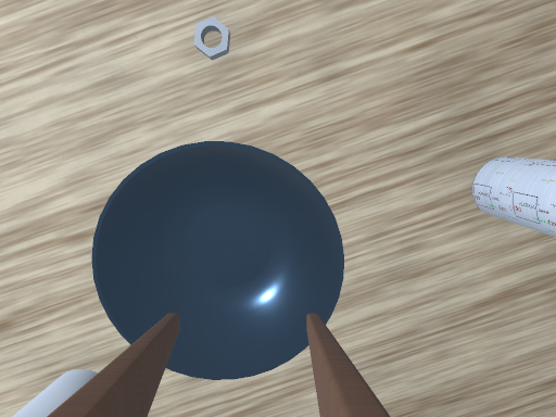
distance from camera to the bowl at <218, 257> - 32.1 centimetres
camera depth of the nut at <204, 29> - 27.9 centimetres
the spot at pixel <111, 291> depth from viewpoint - 27.4 centimetres
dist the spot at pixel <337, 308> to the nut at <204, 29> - 26.9 centimetres
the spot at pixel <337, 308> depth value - 33.9 centimetres
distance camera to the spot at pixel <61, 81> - 29.2 centimetres
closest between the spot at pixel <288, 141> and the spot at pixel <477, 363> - the spot at pixel <288, 141>
